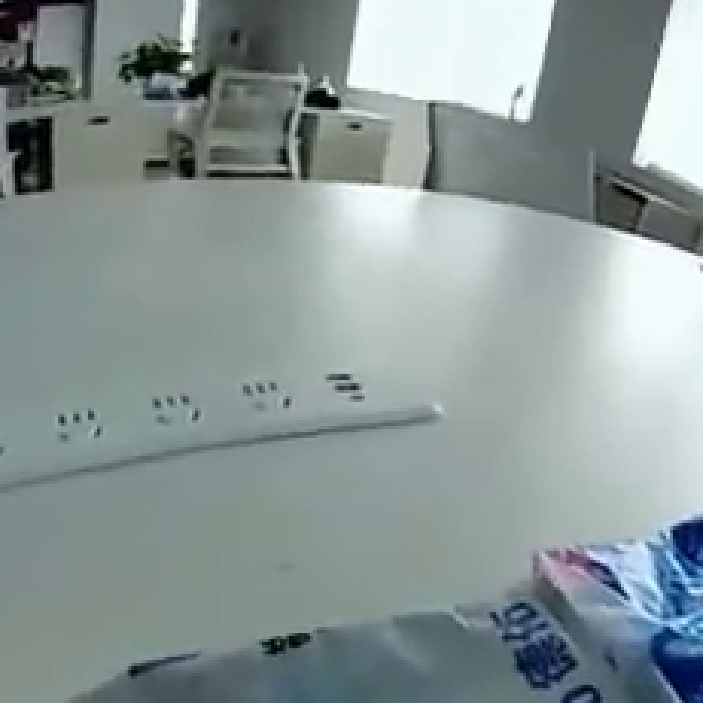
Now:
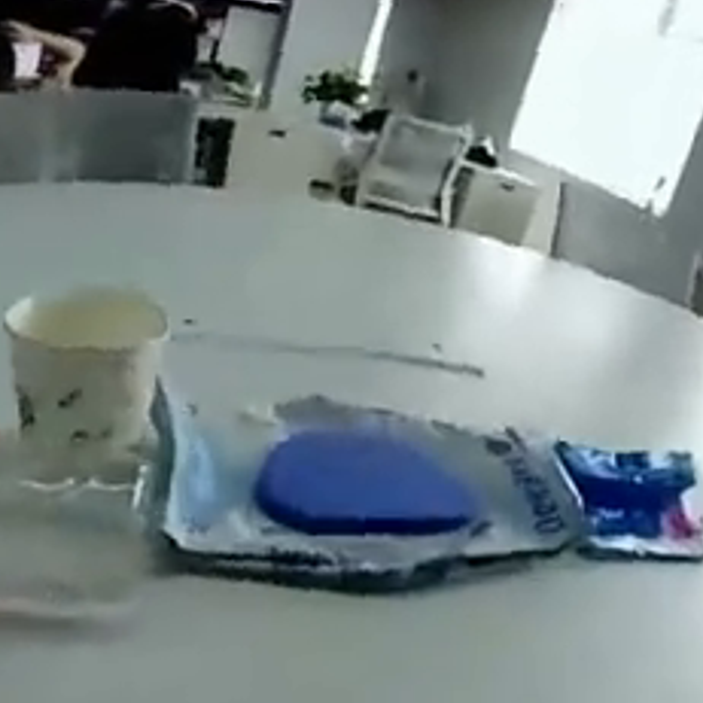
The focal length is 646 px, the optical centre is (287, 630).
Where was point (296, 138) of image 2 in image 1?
[121, 120]
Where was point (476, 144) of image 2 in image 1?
[313, 87]
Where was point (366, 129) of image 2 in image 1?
[194, 95]
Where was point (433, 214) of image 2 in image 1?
[282, 169]
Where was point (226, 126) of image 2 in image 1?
[44, 124]
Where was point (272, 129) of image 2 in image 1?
[93, 116]
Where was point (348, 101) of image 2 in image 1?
[170, 71]
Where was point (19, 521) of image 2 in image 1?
out of view
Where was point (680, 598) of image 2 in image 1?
out of view
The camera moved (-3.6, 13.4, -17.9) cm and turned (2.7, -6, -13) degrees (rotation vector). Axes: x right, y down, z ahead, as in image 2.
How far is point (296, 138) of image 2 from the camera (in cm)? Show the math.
In image 1: (121, 120)
Lens distortion: too large to triangulate
Depth by eye ≈ 239.1 cm
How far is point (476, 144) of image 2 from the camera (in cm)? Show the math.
In image 1: (313, 87)
Lens distortion: too large to triangulate
Depth by eye ≈ 254.4 cm
